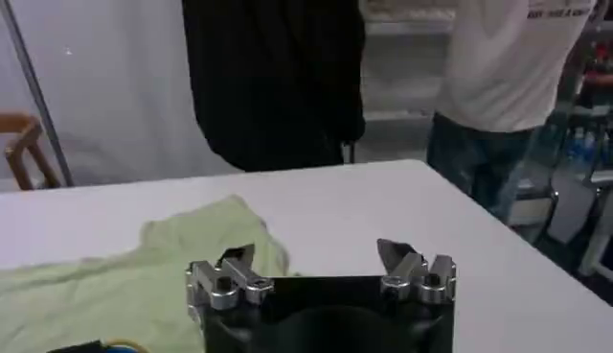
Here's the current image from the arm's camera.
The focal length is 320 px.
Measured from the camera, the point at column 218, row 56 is 2 ft away.
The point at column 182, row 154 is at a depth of 6 ft.
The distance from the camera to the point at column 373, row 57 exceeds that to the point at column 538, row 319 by 4 ft.
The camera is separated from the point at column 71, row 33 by 5 ft.
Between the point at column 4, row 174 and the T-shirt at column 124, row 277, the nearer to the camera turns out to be the T-shirt at column 124, row 277.
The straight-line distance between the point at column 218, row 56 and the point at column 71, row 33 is 5 ft.
